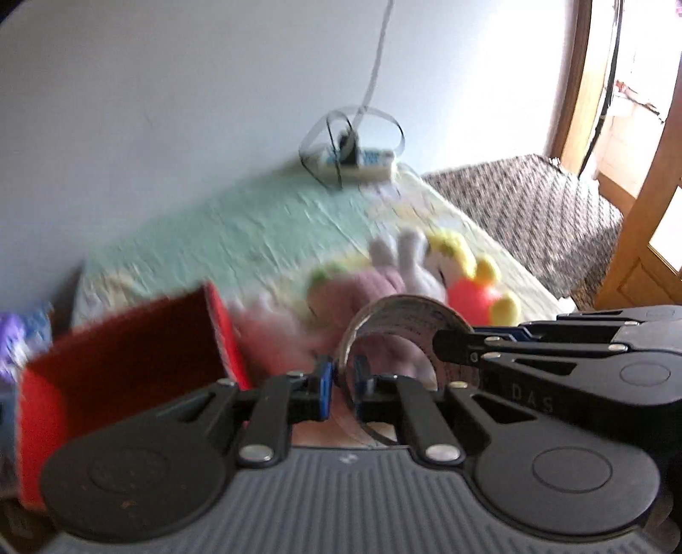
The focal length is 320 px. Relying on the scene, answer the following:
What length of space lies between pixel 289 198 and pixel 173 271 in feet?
0.88

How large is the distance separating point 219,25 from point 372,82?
14.66 inches

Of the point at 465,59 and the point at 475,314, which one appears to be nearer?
the point at 475,314

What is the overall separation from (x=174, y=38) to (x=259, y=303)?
0.51 m

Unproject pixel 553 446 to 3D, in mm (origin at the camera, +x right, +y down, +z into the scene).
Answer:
(45, 37, 54)

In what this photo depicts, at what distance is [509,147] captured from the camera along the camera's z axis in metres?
1.01

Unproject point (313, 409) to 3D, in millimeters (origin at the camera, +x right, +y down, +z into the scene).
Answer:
(-12, 40, 94)

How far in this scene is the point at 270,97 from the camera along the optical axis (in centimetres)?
55.3

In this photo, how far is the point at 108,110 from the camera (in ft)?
1.28

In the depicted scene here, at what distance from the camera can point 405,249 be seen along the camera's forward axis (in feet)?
1.05

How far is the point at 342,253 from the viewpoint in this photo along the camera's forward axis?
1.666 feet

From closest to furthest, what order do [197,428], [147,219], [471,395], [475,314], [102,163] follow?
[197,428] < [471,395] < [475,314] < [102,163] < [147,219]

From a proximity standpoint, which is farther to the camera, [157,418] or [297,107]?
[297,107]

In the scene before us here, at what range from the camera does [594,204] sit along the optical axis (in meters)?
0.87

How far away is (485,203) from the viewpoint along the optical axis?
32.91 inches

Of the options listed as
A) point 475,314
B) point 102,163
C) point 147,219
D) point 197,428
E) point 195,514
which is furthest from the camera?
point 147,219

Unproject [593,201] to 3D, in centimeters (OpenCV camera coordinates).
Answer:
(88.6, -29.9, 88.3)

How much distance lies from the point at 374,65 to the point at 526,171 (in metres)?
0.70

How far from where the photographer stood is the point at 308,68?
21.46 inches

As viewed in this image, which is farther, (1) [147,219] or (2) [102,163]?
(1) [147,219]

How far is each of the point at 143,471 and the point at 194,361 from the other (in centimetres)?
34.5

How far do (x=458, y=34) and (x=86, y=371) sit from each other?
40.82 inches

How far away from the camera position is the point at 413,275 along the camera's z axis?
307mm
